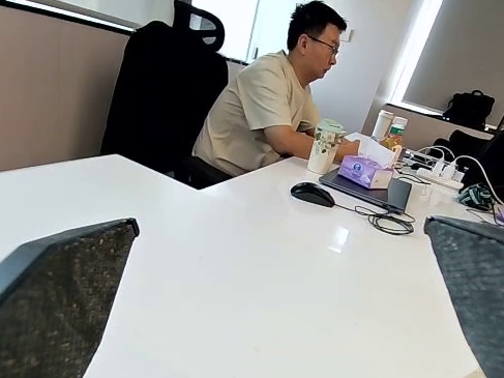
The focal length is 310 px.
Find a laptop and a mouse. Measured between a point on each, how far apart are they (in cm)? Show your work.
Laptop: at (392, 198), depth: about 84.7 cm
Mouse: at (307, 191), depth: about 71.9 cm
Difference across the image: about 24.3 cm
Depth difference = 84.7 - 71.9 = 12.8 cm
Distance = sqrt(difference across the image^2 + depth difference^2) = sqrt(24.3^2 + 12.8^2) = 27.5 cm
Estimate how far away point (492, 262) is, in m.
0.067
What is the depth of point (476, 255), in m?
0.072
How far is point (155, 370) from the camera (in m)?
0.270
